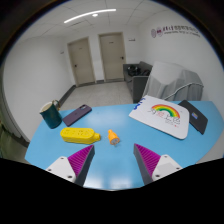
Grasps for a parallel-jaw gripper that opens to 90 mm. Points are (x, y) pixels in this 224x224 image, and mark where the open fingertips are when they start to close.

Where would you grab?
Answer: [[105, 142], [117, 134]]

